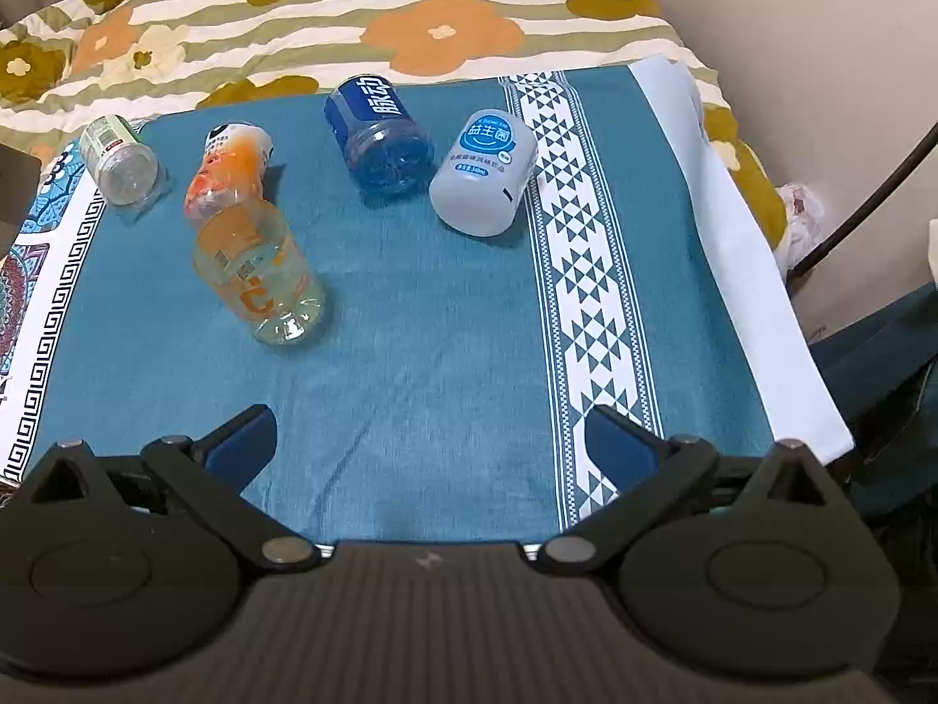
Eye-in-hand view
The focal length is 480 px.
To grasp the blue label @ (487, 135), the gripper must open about 3.4 cm.
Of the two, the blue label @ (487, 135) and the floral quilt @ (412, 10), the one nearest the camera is the blue label.
